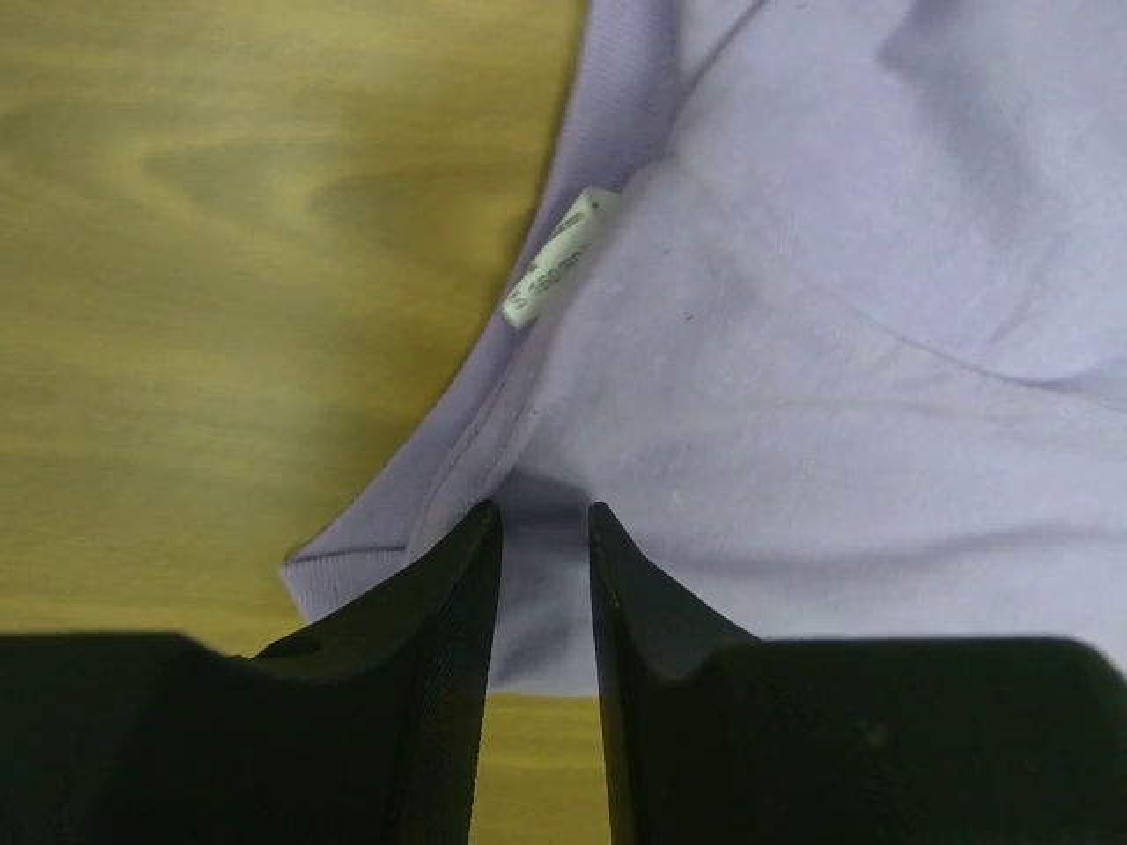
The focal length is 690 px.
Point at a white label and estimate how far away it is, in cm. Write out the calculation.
Pixel: (559, 261)
Endpoints: (510, 322), (604, 190)
Apparent size = sqrt((604 - 510)^2 + (322 - 190)^2) = 162 px
Physical size: about 3.1 cm
Distance from the camera = focal length * physical size / apparent size = 690 * 3.1 / 162 = 13.2 cm
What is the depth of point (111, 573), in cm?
14.0
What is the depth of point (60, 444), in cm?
13.0
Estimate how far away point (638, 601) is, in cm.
9.0
